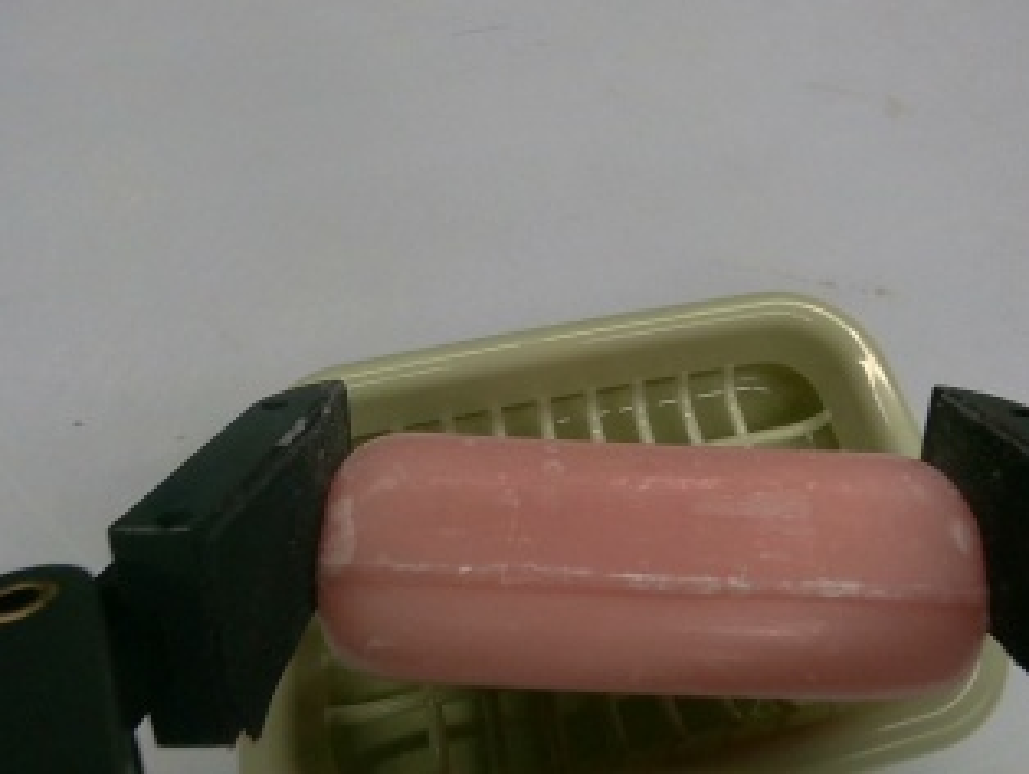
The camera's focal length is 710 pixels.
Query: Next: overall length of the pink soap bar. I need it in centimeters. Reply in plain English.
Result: Around 7.3 centimeters long.
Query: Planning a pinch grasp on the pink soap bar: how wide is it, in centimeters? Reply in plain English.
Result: 2.7 centimeters, roughly.
